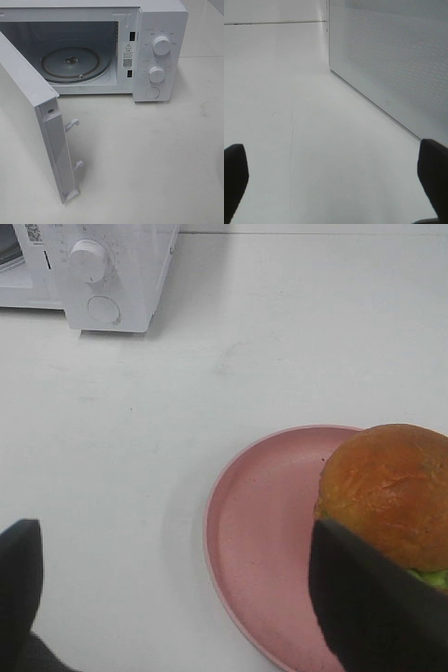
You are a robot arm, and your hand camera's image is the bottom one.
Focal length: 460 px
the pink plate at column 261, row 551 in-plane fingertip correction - 7.0 cm right, 14.6 cm down.
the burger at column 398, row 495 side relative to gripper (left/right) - Right.
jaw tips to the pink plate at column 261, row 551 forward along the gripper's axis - 20.4 cm.
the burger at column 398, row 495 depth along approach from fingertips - 14.8 cm.
